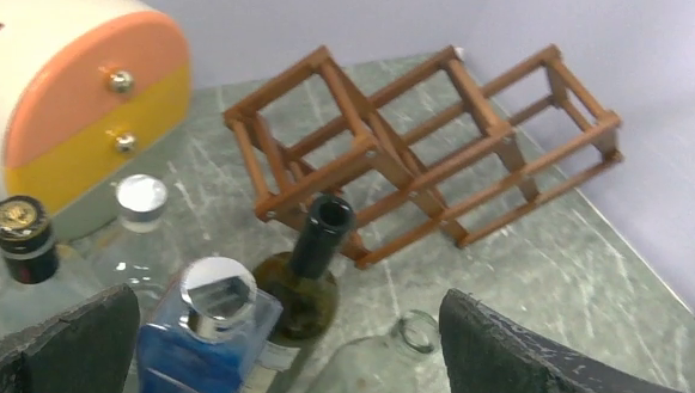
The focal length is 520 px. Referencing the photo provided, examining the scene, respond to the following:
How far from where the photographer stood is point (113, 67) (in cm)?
43.2

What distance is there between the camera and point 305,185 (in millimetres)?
454

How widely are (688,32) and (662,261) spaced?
343mm

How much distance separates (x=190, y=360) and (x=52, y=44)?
0.925ft

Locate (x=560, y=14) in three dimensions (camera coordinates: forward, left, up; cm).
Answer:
(89.7, -34.8, 29.7)

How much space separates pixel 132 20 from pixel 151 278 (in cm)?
21.8

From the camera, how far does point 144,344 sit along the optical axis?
0.249 m

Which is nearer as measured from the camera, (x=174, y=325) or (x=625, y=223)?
(x=174, y=325)

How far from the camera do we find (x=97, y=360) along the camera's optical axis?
0.113 m

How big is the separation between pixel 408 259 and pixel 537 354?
1.941ft

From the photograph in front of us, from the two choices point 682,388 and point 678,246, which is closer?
point 682,388

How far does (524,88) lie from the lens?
3.233 ft

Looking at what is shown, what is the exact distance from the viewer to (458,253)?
714 millimetres

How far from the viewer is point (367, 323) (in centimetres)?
60.2

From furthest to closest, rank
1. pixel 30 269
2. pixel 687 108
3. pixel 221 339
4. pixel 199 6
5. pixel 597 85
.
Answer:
1. pixel 597 85
2. pixel 687 108
3. pixel 199 6
4. pixel 30 269
5. pixel 221 339

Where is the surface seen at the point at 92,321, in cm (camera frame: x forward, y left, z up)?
(11.1, 5.8, -2.8)

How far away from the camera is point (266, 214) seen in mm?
464

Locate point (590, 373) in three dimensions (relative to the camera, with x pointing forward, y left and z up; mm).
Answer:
(86, -40, -29)

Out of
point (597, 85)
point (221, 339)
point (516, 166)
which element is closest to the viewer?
point (221, 339)

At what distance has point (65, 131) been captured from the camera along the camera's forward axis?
0.419 meters

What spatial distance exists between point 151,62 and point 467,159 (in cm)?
31.6

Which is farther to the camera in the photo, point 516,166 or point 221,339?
point 516,166

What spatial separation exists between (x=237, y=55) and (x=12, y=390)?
0.739 meters
